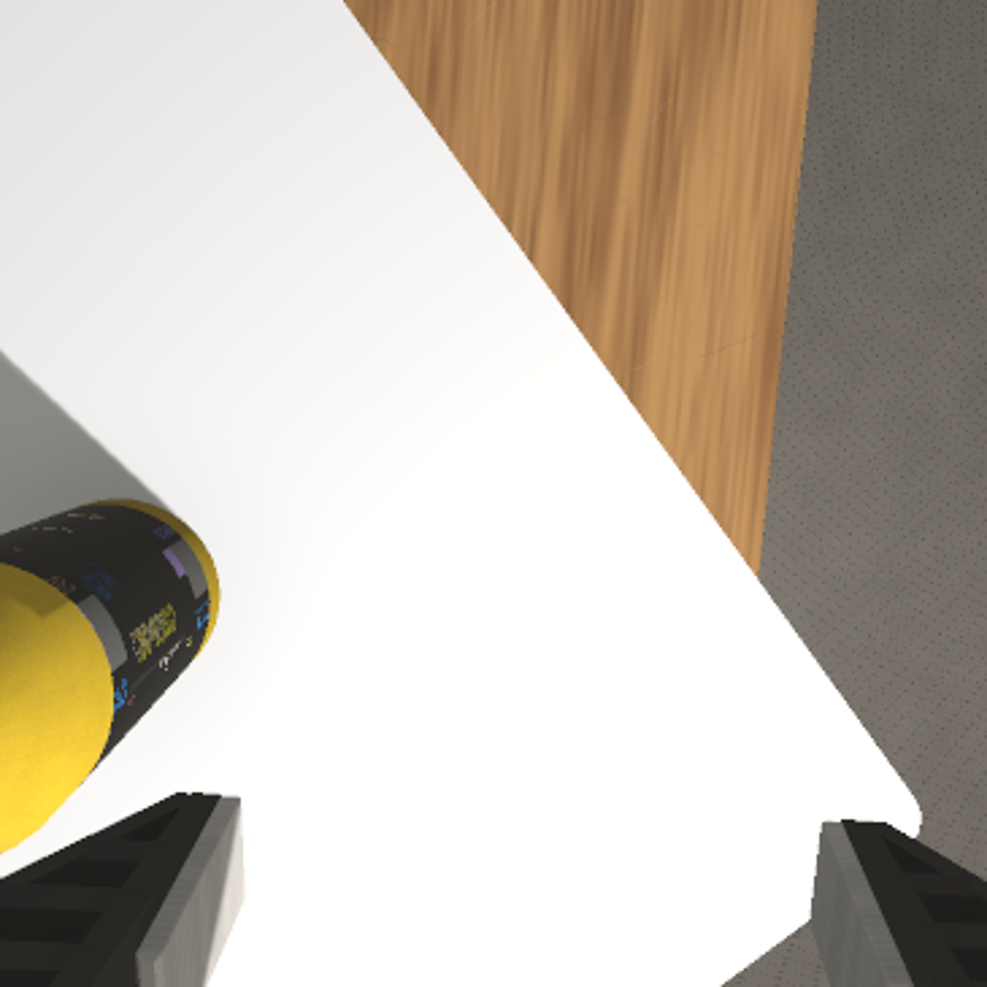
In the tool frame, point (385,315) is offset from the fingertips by 6cm left, 3cm up and 26cm forward.
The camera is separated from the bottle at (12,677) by 22cm.
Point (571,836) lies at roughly 39cm from the camera.
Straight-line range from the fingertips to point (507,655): 26cm.
